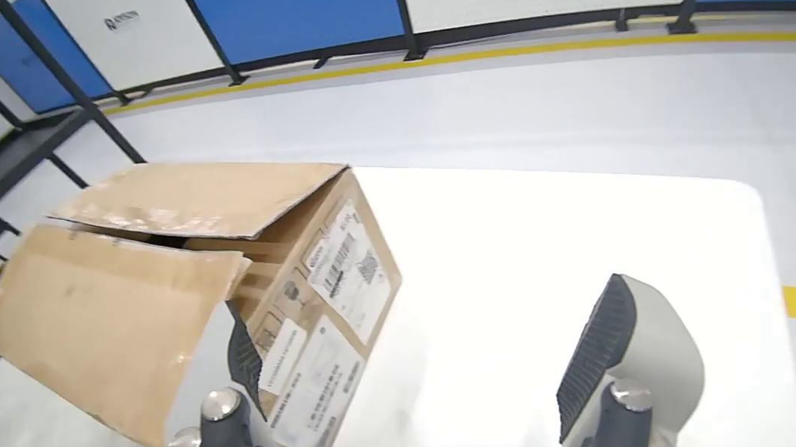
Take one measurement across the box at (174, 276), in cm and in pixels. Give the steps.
True span ≈ 33.2 cm
Endpoints: (51, 224), (367, 357)
Span in pixels = √((367 - 51)² + (357 - 224)²) = 343 px
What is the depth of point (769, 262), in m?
0.334
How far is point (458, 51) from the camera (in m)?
2.136
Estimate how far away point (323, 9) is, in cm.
212.8
